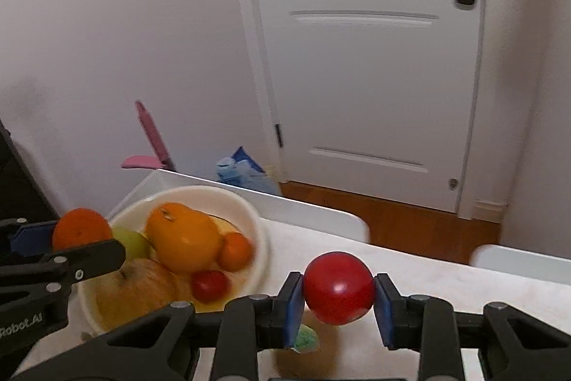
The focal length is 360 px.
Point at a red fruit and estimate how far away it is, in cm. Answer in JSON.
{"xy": [337, 290], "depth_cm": 12.5}
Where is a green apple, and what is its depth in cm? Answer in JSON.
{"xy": [135, 245], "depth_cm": 30.2}
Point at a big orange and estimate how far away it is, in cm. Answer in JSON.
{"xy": [186, 238], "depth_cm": 27.6}
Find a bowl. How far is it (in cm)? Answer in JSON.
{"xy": [220, 203], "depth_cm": 37.6}
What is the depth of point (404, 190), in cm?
144.7
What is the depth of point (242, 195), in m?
0.37
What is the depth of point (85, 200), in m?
0.75
